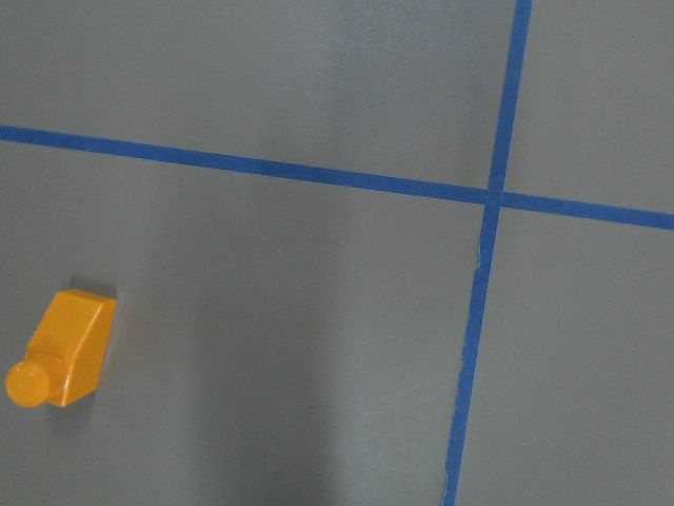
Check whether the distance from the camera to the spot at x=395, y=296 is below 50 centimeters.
yes
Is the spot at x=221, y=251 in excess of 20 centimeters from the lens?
yes
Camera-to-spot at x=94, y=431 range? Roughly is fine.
Approximately 33 centimeters.
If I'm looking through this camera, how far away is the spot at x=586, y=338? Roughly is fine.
Approximately 31 centimeters.
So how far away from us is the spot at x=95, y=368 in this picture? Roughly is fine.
32 centimeters, roughly.
